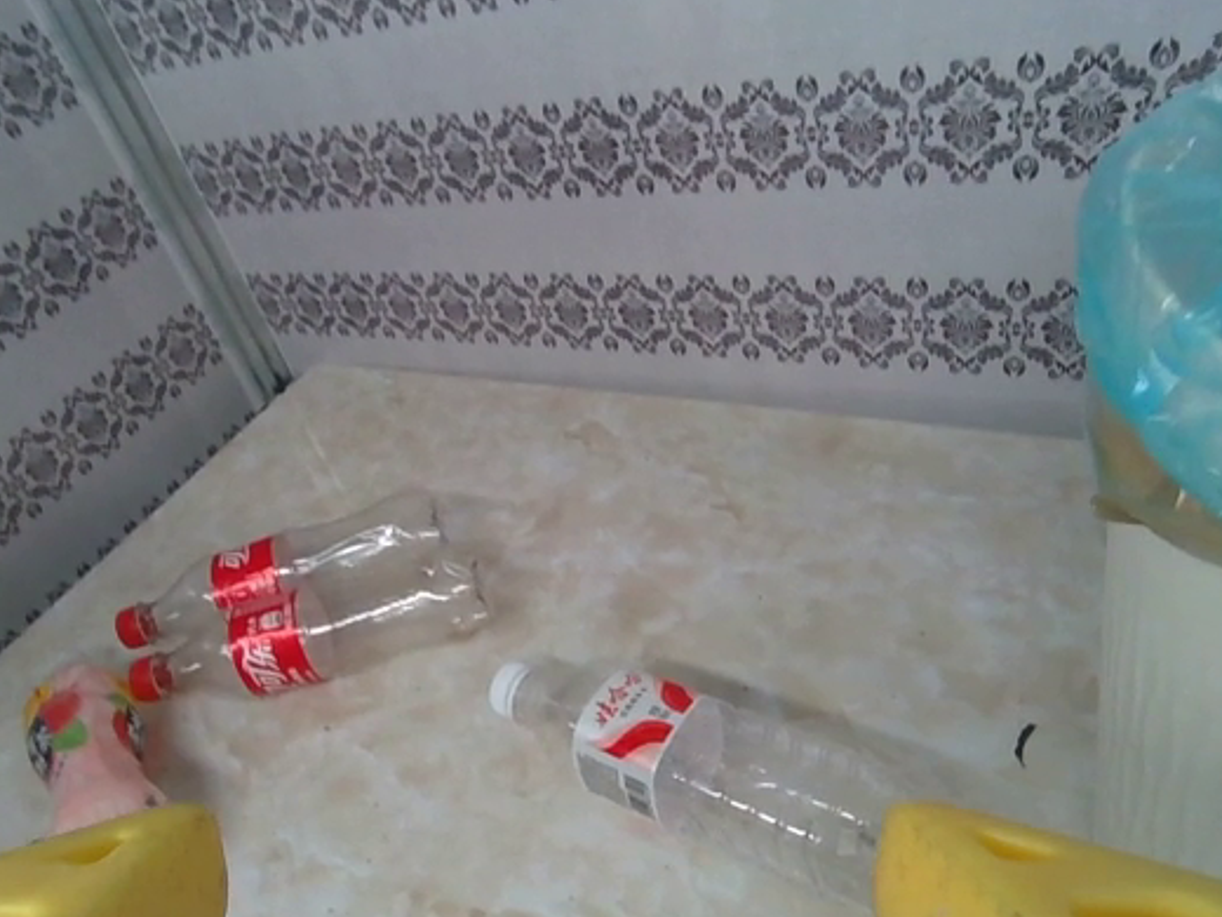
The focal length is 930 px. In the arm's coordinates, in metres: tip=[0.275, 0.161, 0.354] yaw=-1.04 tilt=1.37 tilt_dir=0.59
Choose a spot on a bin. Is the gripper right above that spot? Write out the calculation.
Bin: pixel (1202, 607)
Where the gripper would land: below the image
Offset right in the image ≈ 0.128 m
Offset up in the image ≈ 0.098 m
Image right, in the arm's axes = (cos(yaw), sin(yaw)) = (cos(-1.04), sin(-1.04)) = (0.506, -0.862)
Image up, in the arm's axes = (-sin(yaw), cos(yaw)) = (0.862, 0.506)
Move = offset right × image right + offset up × image up = 0.128 × (0.506, -0.862) + 0.098 × (0.862, 0.506) = (0.149, -0.061) m
Goal = tip + move = (0.275, 0.161) + (0.149, -0.061) = (0.424, 0.100) m
Length of the move = √(0.149² + (-0.061)²) = 0.161 m
Lined up (within 0.02 m)? 0.161 ≥ 0.02, so no
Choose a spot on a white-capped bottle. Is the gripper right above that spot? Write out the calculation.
White-capped bottle: pixel (732, 760)
Where the gripper would land: below the image
Offset right in the image ≈ 0.010 m
Offset up in the image ≈ 0.216 m
Image right, in the arm's axes = (cos(yaw), sin(yaw)) = (cos(-1.04), sin(-1.04)) = (0.506, -0.862)
Image up, in the arm's axes = (-sin(yaw), cos(yaw)) = (0.862, 0.506)
Move = offset right × image right + offset up × image up = 0.010 × (0.506, -0.862) + 0.216 × (0.862, 0.506) = (0.191, 0.101) m
Goal = tip + move = (0.275, 0.161) + (0.191, 0.101) = (0.466, 0.262) m
Length of the move = √(0.191² + 0.101²) = 0.216 m
Lined up (within 0.02 m)? 0.216 ≥ 0.02, so no
